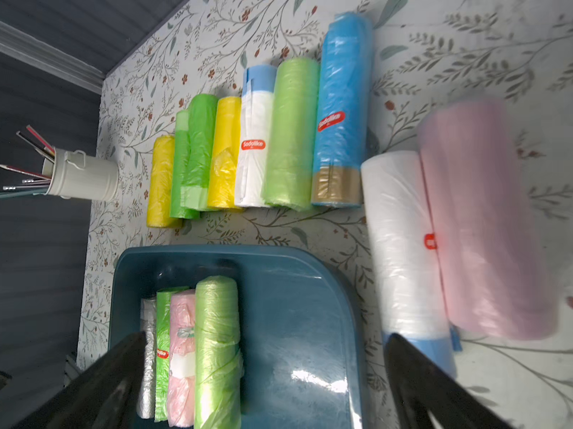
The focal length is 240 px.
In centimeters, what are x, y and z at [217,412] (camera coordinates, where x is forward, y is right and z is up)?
(23.3, -6.8, -18.0)

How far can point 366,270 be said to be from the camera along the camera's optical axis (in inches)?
8.76

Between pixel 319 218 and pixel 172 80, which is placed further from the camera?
pixel 172 80

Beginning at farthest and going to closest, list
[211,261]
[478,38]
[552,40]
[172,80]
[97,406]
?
[172,80], [211,261], [478,38], [552,40], [97,406]

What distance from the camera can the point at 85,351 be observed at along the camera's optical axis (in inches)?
21.17

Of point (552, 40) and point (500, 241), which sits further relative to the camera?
point (552, 40)

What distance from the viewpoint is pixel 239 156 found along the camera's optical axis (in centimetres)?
26.5

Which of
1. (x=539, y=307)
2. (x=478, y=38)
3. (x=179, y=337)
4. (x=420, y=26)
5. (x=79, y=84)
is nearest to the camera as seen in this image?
(x=539, y=307)

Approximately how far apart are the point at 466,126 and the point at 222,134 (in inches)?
9.05

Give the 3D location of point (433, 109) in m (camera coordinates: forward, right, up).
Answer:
(0.207, 0.120, 0.081)

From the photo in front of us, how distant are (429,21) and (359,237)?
0.599ft

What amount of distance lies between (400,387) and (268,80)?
0.256 meters

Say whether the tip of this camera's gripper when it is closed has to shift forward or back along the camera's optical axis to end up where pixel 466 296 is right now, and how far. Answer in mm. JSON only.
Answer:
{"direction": "forward", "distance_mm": 53}

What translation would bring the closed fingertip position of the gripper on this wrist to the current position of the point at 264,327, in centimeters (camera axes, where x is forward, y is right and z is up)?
(17.4, -1.8, -6.8)

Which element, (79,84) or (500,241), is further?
(79,84)

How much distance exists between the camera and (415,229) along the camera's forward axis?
0.171 metres

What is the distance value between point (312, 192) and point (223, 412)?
21.7cm

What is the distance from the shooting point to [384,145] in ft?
0.736

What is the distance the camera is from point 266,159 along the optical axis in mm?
247

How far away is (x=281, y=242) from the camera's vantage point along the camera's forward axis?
0.894 feet

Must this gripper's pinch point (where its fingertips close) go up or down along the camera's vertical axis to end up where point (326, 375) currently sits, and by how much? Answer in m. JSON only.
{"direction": "down", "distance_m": 0.090}

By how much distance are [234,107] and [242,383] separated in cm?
30.3

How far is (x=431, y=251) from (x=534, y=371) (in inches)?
3.61

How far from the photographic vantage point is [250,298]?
28.4cm

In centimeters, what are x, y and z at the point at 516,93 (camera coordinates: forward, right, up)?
(18.2, 16.0, 7.9)

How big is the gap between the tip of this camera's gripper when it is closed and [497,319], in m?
0.128

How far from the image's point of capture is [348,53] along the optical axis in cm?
20.2
